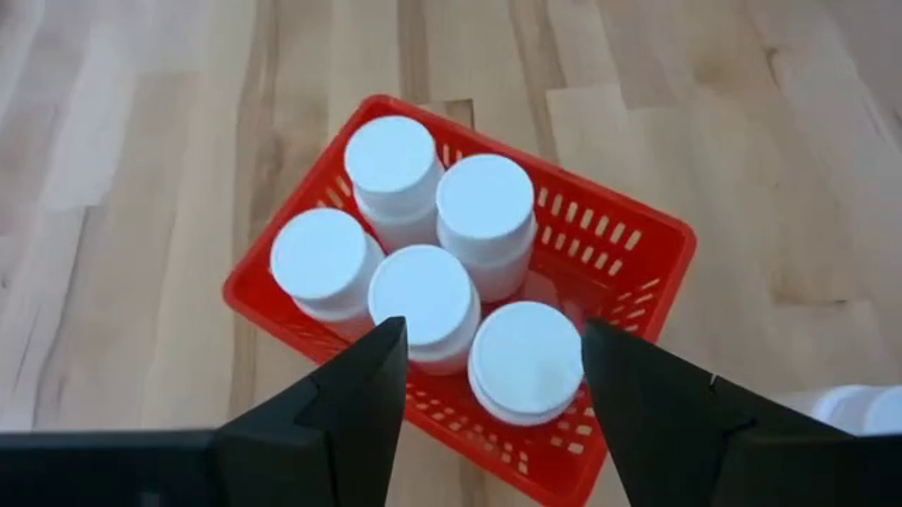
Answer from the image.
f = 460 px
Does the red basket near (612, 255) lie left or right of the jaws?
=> right
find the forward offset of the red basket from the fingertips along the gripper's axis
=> 9.3cm
